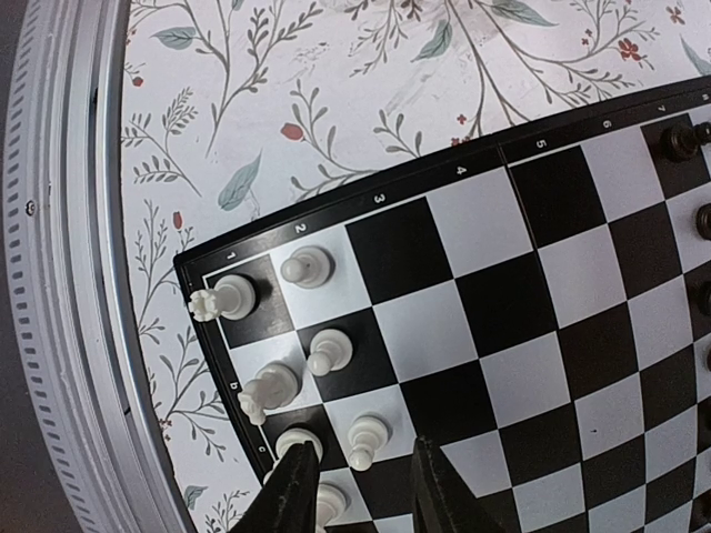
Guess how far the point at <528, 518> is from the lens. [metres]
0.132 metres
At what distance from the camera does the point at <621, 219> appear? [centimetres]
12.1 centimetres
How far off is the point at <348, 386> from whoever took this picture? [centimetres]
14.2 centimetres
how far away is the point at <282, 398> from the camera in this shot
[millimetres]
136 millimetres
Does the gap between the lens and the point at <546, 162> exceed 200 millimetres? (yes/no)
No
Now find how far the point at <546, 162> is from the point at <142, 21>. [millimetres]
229 millimetres
